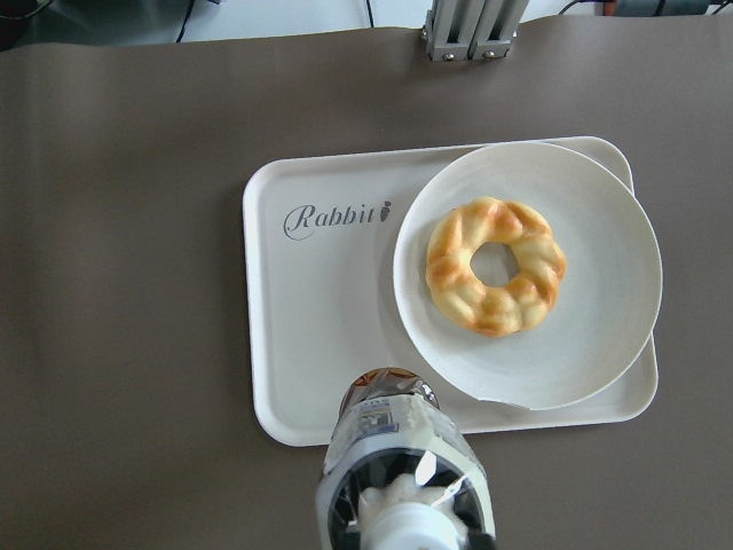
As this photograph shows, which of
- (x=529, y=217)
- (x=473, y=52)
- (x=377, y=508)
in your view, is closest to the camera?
(x=377, y=508)

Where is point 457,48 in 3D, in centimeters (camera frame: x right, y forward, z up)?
(7.1, 42.0, 17.8)

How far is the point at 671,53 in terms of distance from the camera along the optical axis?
0.439 meters

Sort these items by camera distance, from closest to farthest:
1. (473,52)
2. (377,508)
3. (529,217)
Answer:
(377,508), (529,217), (473,52)

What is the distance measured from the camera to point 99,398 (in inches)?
16.42

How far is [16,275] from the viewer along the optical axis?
0.427 m

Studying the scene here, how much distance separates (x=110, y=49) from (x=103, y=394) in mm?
285

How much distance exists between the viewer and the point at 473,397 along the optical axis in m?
0.389

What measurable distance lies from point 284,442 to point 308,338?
0.081m

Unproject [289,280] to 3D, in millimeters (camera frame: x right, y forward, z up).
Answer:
(-63, 423, -5)

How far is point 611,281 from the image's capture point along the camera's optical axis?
413 mm

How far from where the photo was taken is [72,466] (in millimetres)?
412

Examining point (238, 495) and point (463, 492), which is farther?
point (238, 495)

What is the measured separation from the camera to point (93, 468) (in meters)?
0.412

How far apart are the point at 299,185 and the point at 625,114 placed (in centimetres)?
27.4

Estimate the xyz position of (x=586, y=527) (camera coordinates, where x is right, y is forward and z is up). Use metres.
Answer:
(0.168, 0.405, -0.195)

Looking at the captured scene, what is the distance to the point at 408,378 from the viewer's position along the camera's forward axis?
1.003 ft

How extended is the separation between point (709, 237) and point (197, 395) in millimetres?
427

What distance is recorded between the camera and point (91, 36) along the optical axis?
55.7cm

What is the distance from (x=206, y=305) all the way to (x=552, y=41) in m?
0.357

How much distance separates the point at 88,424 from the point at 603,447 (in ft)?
1.319

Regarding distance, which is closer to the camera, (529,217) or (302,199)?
(529,217)
